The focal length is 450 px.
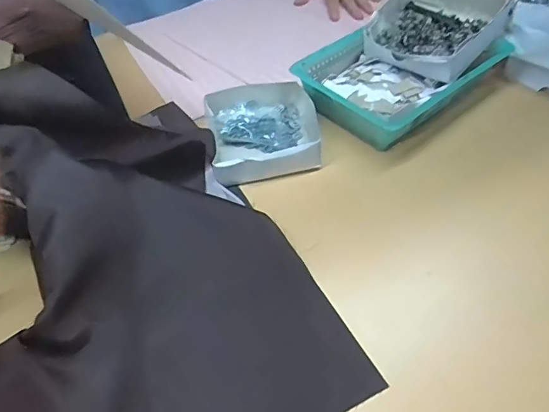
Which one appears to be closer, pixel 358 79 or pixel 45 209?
pixel 45 209

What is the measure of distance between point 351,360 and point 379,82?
0.35 m

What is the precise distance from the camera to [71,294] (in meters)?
0.33

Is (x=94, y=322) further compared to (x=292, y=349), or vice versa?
(x=292, y=349)

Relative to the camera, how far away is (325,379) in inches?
14.56

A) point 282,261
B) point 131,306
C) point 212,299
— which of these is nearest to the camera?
point 131,306

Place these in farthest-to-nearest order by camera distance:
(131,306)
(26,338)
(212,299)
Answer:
(212,299)
(131,306)
(26,338)

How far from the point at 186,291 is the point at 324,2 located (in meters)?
0.59

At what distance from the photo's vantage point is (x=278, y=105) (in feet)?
1.98

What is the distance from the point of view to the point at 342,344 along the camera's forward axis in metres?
0.39

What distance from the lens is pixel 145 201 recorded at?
1.426 ft

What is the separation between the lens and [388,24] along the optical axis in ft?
2.05

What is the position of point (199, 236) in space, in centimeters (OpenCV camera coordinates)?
(-7.2, 2.9, 42.5)

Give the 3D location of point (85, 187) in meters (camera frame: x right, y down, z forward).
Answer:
(-0.174, -0.017, 0.405)

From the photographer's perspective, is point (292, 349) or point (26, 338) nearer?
point (26, 338)

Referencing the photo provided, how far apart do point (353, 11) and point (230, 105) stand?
325 mm

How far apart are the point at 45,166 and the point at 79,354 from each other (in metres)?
0.18

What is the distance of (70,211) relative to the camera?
368 mm

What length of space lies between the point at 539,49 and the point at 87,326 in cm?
58.9

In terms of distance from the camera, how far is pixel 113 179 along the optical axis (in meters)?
0.44

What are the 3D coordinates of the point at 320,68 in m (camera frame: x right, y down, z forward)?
(0.060, -0.178, 0.582)

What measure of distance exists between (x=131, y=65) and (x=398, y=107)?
16.50 inches

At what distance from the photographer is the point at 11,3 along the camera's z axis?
5.456ft
